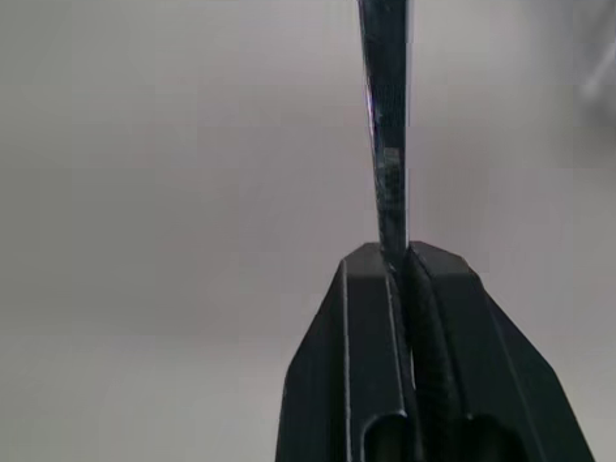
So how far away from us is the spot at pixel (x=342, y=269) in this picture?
78 millimeters

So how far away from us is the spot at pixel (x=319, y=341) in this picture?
68 millimeters

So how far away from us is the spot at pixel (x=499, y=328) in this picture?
67 millimeters

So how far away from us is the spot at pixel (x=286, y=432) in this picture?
59 millimeters

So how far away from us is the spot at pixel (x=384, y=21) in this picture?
76 millimeters

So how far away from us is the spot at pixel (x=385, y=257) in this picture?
86 millimeters

